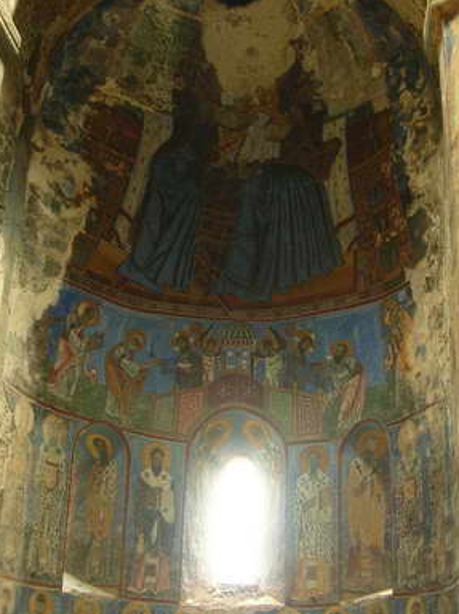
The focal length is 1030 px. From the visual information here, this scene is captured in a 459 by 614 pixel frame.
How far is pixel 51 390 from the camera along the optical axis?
992 cm

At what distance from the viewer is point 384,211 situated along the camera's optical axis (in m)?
10.4

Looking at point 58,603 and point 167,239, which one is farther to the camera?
point 167,239

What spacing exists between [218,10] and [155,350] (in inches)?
147

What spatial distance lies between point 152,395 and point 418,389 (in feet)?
9.35

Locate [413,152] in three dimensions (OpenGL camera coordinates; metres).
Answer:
(1.81, 1.52, -10.07)

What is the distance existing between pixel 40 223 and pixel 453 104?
4.34 meters

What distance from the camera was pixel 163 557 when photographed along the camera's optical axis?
10.3 meters

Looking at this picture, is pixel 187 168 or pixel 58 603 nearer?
pixel 58 603

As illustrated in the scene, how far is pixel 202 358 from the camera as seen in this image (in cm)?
1112

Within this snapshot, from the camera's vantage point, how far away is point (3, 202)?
9.18 metres

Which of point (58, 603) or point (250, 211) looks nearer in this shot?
point (58, 603)

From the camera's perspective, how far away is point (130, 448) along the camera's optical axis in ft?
34.5

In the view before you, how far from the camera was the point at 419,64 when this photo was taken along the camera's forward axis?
33.0 ft

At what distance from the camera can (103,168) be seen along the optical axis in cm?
1075

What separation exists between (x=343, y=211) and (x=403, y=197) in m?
0.94

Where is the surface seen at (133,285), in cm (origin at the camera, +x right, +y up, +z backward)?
(-101, 23, -1093)

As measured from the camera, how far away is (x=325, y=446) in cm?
1046

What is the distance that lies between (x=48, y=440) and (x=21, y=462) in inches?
18.8

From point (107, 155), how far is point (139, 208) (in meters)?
0.66

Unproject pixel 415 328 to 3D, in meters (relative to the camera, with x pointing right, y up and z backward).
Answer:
(1.78, -0.21, -9.81)
